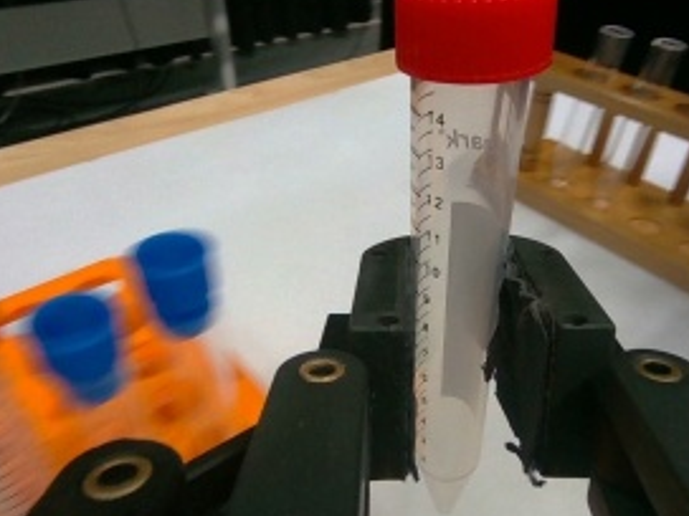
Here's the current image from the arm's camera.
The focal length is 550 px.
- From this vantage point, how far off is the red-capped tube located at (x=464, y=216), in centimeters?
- 7.2 centimeters
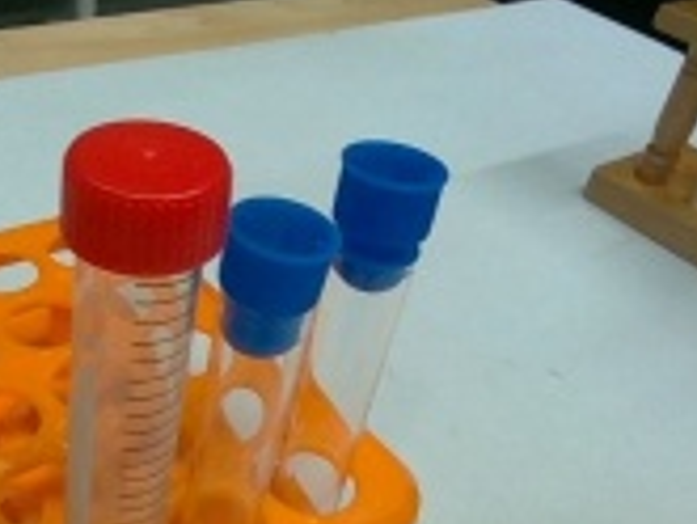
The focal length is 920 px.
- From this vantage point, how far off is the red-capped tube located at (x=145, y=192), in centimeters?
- 10.4 centimeters
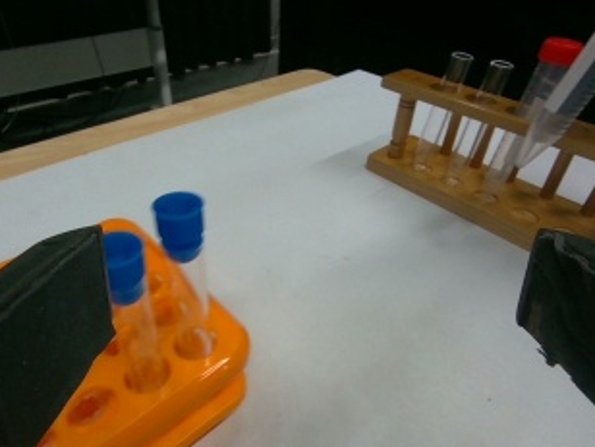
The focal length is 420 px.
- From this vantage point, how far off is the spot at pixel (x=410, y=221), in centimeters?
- 33.2 centimeters
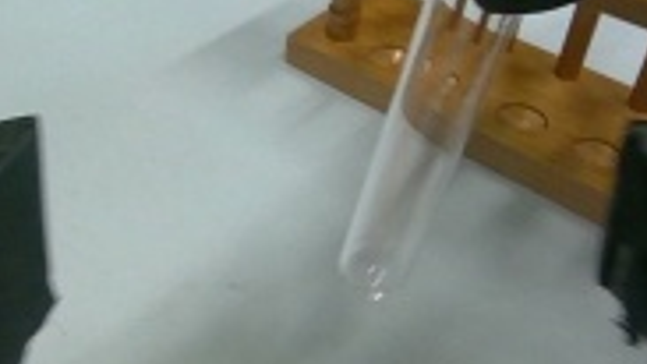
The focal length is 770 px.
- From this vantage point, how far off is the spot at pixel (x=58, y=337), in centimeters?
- 23.1 centimeters
